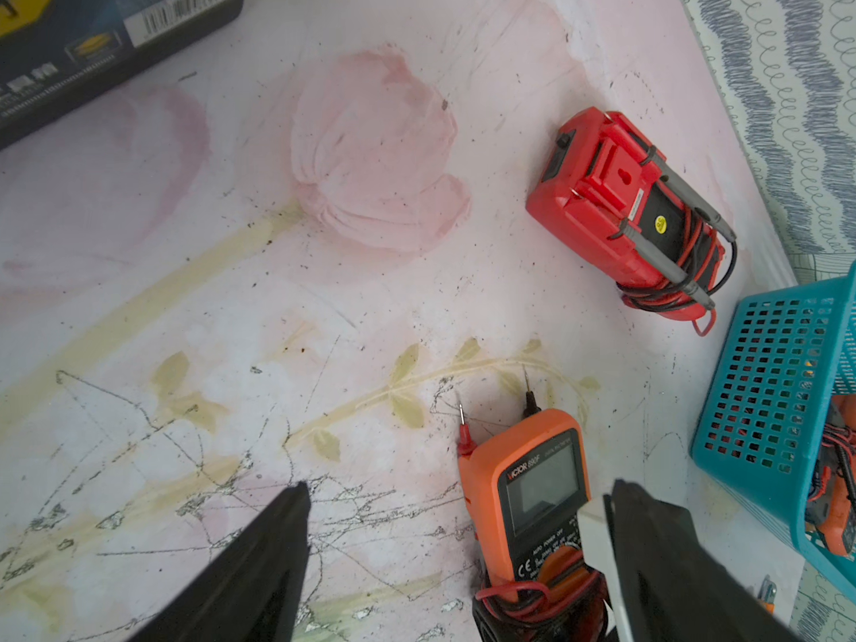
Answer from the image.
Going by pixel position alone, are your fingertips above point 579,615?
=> Yes
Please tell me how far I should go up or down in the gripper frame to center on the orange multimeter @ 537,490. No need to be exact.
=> 12 centimeters down
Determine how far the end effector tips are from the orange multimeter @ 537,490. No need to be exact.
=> Roughly 16 centimeters
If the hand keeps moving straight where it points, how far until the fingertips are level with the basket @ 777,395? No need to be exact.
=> Roughly 22 centimeters
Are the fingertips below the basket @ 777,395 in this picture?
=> Yes
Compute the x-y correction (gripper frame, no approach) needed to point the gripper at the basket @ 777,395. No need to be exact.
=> 30 centimeters right and 16 centimeters down
